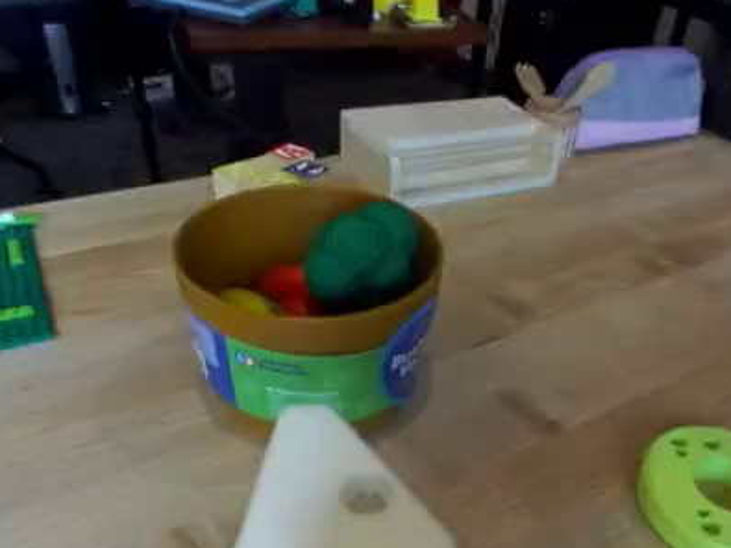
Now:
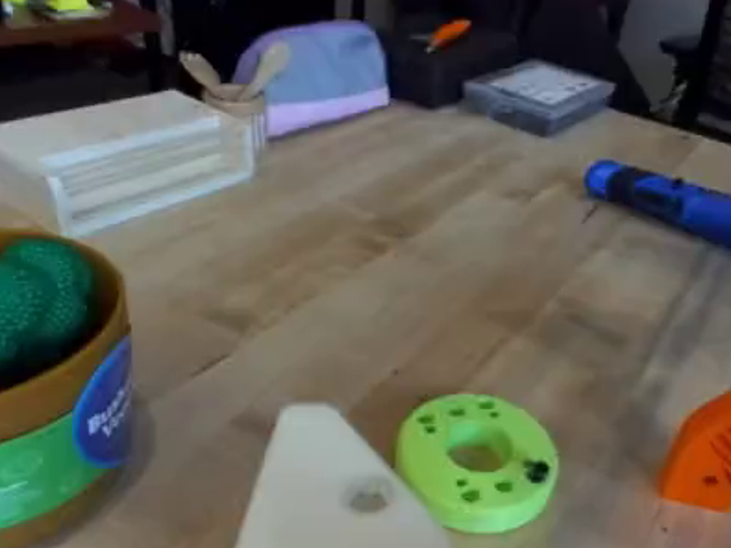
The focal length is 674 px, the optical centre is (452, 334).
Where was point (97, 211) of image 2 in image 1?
[420, 192]
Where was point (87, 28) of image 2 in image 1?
[431, 38]
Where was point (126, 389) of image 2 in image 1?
[422, 342]
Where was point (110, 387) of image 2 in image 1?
[413, 336]
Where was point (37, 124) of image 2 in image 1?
[390, 113]
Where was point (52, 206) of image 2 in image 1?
[388, 181]
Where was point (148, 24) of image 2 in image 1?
[479, 39]
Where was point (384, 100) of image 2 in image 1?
[692, 130]
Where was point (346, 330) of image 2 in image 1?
[614, 340]
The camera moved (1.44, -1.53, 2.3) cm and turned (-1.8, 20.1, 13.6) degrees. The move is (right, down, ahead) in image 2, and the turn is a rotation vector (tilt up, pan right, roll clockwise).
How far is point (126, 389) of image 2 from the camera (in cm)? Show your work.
Match in image 1: (422, 342)
Lens distortion: small
Without the rotation = (422, 342) rotated by (1.8, -20.1, -13.6) degrees = (174, 358)
Shift in x = 174 − 126 = 48 px
Pixels from centre = 174 − 452 = -278 px
Depth = (focal length × move right − pixels from centre × move ahead) ÷ shift = (674 × 1.44 − (-278) × 2.3) ÷ 48 = (970.56 − (-639.4)) ÷ 48 = 1609.96 ÷ 48 = 33.5 cm
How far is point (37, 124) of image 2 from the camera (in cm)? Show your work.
Match in image 1: (390, 113)
Lens distortion: small
Without the rotation = (390, 113) rotated by (1.8, -20.1, -13.6) degrees = (70, 116)
Shift in x = 70 − 37 = 33 px
Pixels from centre = 70 − 452 = -382 px
Depth = (focal length × move right − pixels from centre × move ahead) ÷ shift = (674 × 1.44 − (-382) × 2.3) ÷ 33 = (970.56 − (-878.6)) ÷ 33 = 1849.16 ÷ 33 = 56.0 cm
